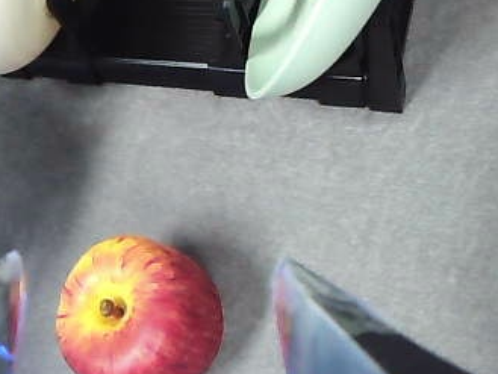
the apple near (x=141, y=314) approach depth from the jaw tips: 11.7cm.
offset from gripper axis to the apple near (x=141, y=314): 0.4cm to the left / 9.1cm down.
